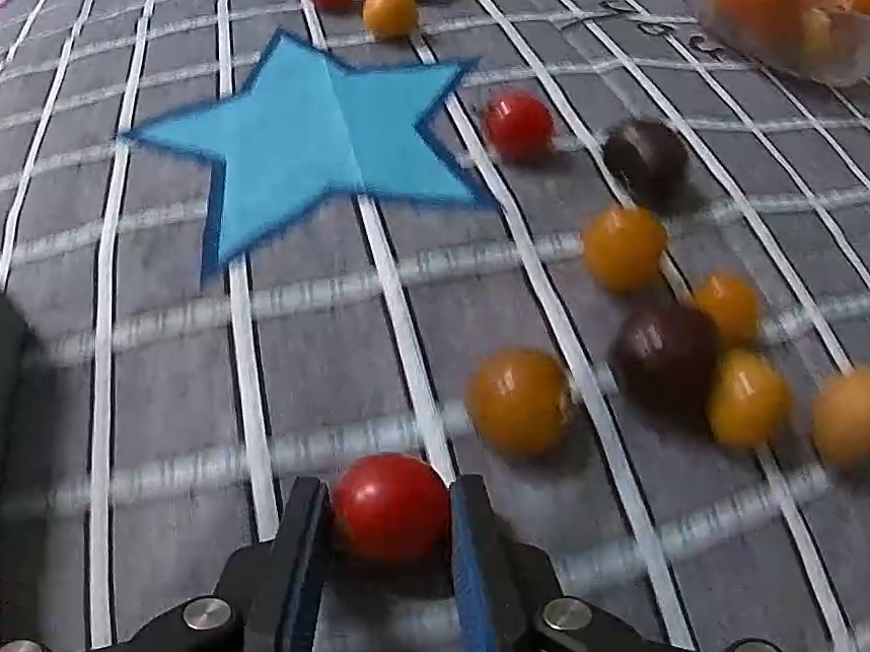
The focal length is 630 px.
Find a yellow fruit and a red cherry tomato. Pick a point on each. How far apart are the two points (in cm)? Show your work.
Yellow fruit: pixel (390, 9), depth ≈ 22.3 cm
Red cherry tomato: pixel (390, 503), depth ≈ 11.2 cm
Difference in the image plane ≈ 15.9 cm
Depth difference = 22.3 - 11.2 = 11.1 cm
Straight-line distance = √(difference in the image plane² + depth difference²) = √(15.9² + 11.1²) = 19.4 cm
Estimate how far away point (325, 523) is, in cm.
11.3
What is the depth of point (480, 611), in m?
0.08
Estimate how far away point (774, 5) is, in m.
0.20
